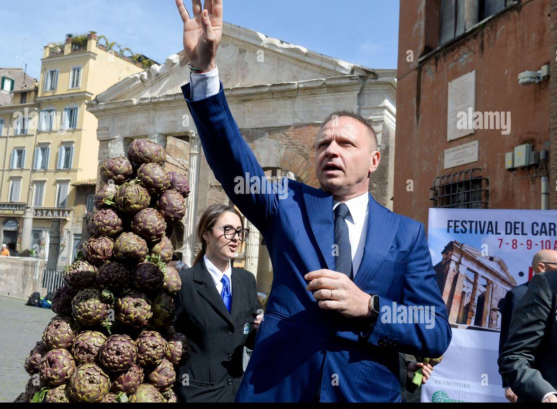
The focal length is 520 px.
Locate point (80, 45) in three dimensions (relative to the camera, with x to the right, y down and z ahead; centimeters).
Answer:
(-1572, -1269, 4077)

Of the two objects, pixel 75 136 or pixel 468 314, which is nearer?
pixel 468 314

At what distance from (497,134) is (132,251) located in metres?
8.67

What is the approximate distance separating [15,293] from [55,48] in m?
29.5

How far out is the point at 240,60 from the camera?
19.0m

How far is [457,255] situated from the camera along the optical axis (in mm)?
5922

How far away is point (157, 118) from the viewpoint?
20290 millimetres

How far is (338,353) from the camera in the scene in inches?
66.3

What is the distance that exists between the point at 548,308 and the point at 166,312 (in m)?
2.16

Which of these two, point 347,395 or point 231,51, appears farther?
point 231,51

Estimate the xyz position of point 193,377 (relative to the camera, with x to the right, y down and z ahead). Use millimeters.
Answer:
(-506, 1032, 3053)

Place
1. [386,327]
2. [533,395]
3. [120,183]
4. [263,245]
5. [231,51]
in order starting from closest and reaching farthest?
1. [386,327]
2. [533,395]
3. [120,183]
4. [231,51]
5. [263,245]

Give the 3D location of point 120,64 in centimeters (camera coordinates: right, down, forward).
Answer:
(-1315, -1163, 4266)

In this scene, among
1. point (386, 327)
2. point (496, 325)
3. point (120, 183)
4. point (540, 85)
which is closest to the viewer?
point (386, 327)

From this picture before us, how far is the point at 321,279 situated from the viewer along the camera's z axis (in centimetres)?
157

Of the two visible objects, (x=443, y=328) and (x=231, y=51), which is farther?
(x=231, y=51)

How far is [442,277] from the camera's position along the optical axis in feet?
19.5

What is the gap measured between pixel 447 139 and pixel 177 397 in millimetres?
9693

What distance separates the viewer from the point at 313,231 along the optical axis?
186 centimetres

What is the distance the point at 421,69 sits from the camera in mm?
12735

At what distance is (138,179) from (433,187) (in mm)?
9518

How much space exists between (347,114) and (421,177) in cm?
1069

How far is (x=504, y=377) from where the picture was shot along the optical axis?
2.94m
